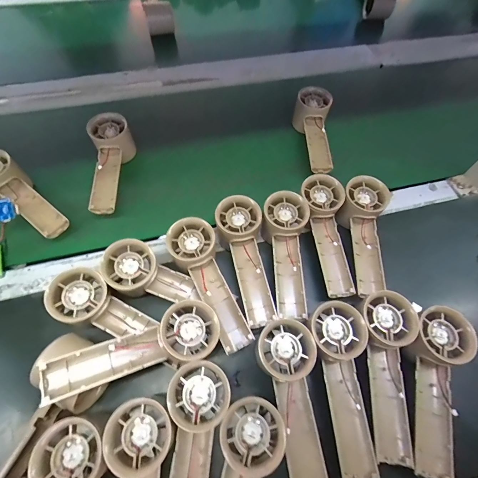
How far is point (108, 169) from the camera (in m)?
0.375
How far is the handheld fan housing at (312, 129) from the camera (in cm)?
44.7
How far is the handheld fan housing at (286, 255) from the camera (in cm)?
33.2
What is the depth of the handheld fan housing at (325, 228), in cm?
35.6
